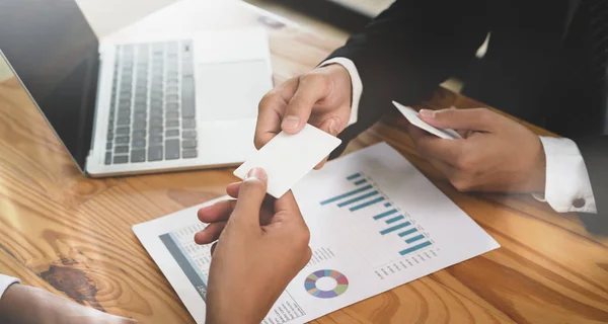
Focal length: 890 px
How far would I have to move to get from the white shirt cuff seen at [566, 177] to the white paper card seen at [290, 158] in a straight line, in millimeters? Around 321 millimeters
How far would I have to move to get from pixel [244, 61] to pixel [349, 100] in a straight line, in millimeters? Around 163 millimeters
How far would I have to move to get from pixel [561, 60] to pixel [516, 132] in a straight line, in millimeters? Around 204 millimeters
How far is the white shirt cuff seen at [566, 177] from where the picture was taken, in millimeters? Around 951 millimeters
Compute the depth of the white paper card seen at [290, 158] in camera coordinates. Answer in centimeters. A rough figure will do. Around 82 centimeters
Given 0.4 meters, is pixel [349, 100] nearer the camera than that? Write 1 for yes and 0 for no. 0
